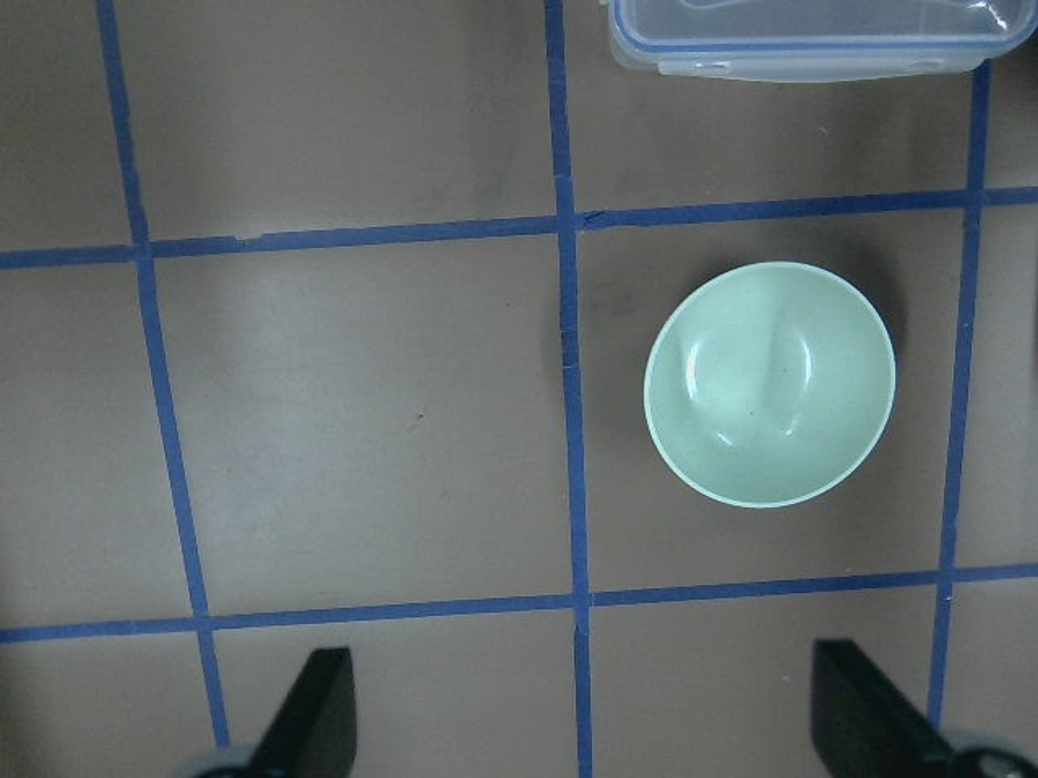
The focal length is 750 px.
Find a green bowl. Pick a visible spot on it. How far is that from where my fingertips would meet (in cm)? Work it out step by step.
Where the fingertips would meet: at (577, 660), depth: about 16.0 cm
Green bowl: at (769, 373), depth: about 45.2 cm
Ahead = object depth - fingertip depth = 45.2 - 16.0 = 29.2 cm
Right of the fingertips: about 13.6 cm
Down from the fingertips: about -6.7 cm
Straight-line distance = sqrt(ahead^2 + right^2 + down^2) = sqrt(29.2^2 + 13.6^2 + (-6.7)^2) = 32.9 cm
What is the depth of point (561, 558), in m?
0.481
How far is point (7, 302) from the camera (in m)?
0.438
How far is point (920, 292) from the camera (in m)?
0.447
